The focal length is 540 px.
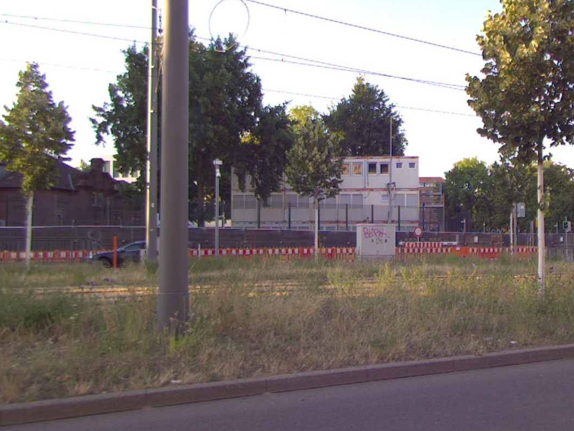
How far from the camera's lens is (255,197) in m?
50.3

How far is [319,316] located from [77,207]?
57.6 m

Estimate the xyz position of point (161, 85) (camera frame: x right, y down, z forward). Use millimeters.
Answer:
(-1516, -1543, 7077)

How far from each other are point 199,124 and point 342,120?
2384cm

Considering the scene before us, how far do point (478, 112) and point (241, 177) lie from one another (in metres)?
33.3

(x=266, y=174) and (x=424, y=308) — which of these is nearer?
(x=424, y=308)

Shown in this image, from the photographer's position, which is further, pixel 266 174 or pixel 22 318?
pixel 266 174

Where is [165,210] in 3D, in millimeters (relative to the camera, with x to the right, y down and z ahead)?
(-1457, -53, 7024)

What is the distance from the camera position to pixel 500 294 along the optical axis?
8.55 meters

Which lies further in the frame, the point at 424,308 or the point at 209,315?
the point at 424,308

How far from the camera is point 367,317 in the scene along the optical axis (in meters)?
7.82

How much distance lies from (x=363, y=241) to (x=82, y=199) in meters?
40.4

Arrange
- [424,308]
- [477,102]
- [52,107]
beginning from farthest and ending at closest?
[52,107] > [477,102] > [424,308]

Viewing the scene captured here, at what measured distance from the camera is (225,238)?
36784mm

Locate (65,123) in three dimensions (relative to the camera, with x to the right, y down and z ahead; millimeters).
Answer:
(-7372, -3009, 19962)

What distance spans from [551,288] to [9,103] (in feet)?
60.8

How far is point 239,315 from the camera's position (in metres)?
7.66

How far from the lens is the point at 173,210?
23.0 feet

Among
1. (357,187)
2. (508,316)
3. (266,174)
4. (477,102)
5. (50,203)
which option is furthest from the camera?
(50,203)

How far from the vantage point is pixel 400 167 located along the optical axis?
47423mm

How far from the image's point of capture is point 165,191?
6988 millimetres

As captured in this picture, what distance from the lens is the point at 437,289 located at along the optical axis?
1017 centimetres

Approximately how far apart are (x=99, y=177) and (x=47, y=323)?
59.1m
